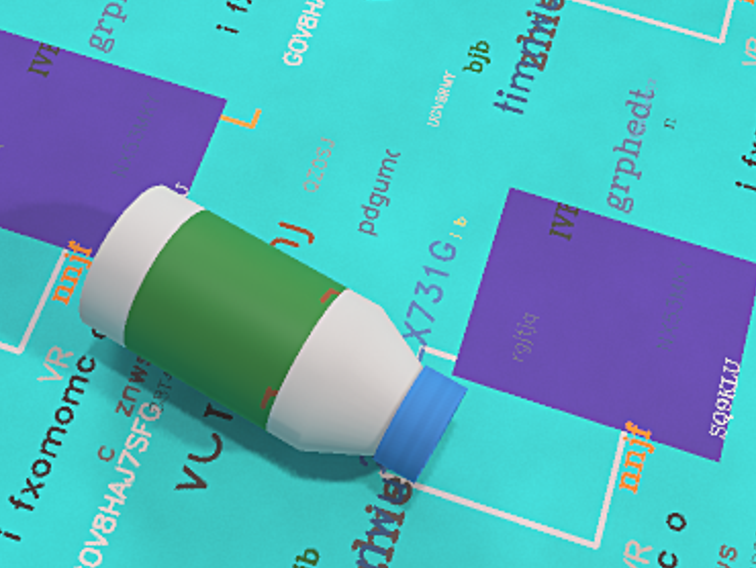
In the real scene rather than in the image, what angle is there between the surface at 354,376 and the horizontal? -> 28 deg
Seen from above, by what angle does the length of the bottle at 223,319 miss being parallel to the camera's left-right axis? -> 30 deg
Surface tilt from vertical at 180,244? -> 79 deg
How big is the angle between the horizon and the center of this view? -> 68 deg
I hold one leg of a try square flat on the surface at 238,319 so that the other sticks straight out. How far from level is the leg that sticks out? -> 74 deg
